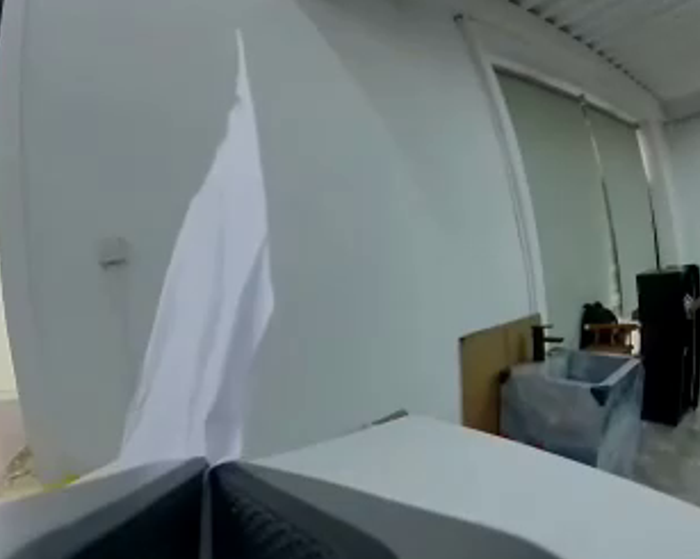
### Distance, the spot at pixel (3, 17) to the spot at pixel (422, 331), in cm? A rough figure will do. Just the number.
212

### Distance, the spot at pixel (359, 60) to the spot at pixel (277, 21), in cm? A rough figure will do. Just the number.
39

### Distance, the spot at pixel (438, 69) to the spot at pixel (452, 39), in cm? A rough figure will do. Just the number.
32

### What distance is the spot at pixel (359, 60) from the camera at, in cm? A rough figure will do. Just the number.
145

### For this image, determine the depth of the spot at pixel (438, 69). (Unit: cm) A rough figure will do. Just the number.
172

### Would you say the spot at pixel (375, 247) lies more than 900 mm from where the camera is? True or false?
true

